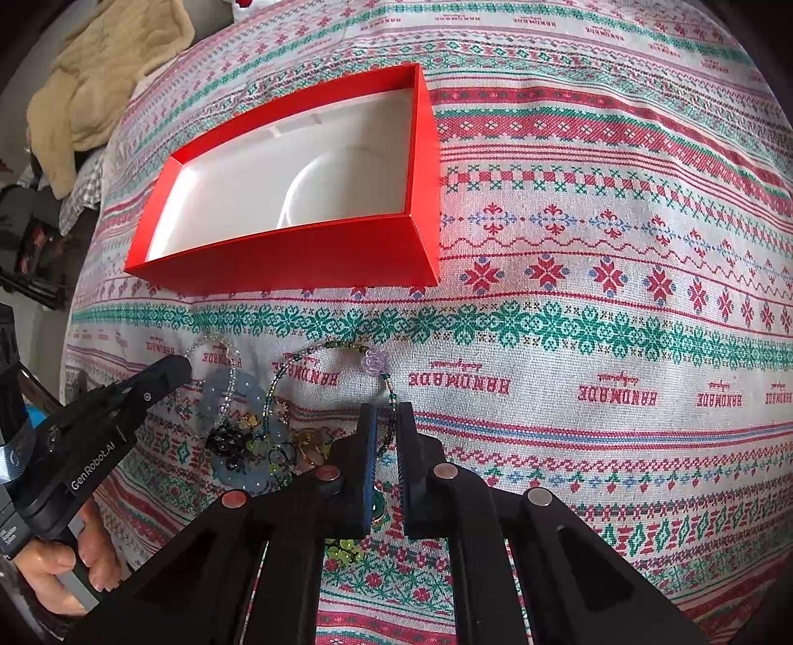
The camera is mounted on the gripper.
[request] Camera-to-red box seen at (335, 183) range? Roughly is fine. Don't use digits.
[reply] Five inches.
